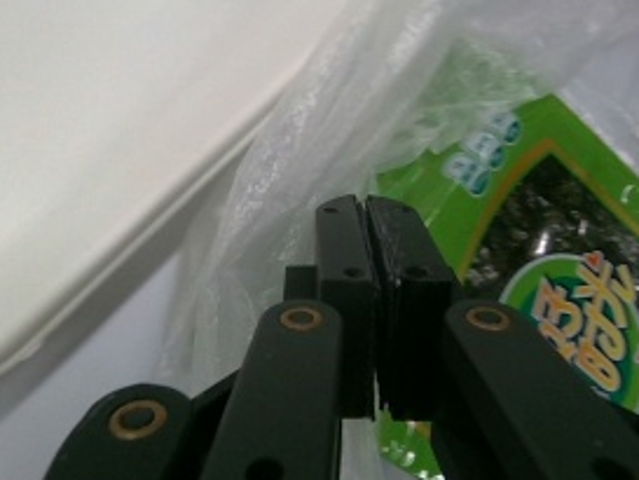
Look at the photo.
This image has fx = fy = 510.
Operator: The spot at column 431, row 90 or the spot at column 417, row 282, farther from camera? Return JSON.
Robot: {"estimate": "spot at column 431, row 90"}
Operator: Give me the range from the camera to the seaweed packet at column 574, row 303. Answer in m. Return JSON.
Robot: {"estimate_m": 0.137}
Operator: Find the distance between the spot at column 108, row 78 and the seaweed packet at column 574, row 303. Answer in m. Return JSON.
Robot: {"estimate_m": 0.136}
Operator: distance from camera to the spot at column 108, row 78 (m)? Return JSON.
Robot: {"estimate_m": 0.129}
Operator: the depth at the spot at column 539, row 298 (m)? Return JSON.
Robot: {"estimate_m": 0.134}
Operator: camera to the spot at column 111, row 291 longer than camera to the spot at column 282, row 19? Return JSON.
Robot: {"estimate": false}
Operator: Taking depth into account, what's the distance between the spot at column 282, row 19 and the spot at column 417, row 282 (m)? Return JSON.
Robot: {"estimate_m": 0.102}
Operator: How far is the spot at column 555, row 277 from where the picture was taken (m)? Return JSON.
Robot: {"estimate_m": 0.137}
